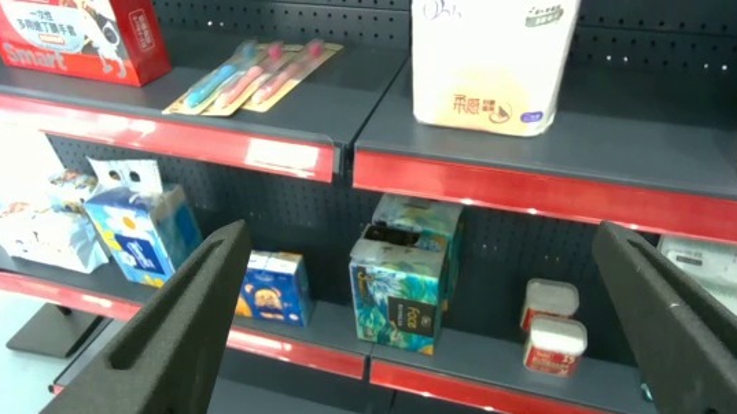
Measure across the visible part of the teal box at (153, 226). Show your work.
True size ≈ 15.5 cm
Opposite edges: (112, 250), (188, 206)
Size in pixels = √((188 − 112)² + (250 − 206)²) = 88 px
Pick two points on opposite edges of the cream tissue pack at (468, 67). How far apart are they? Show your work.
True size ≈ 15.2 cm
Opposite edges: (413, 67), (563, 67)
Size in pixels = 563 − 413 = 150 px
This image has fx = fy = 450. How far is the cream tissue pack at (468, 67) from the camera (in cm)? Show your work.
Distance from the camera = focal length × true size / size in pixels = 450 × 15.2 / 150 = 45.6 cm
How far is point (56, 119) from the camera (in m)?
0.56
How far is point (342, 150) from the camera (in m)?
0.48
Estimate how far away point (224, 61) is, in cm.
64.0
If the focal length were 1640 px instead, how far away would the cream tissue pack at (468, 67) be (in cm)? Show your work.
Distance from the camera = focal length × true size / size in pixels = 1640 × 15.2 / 150 = 166.2 cm
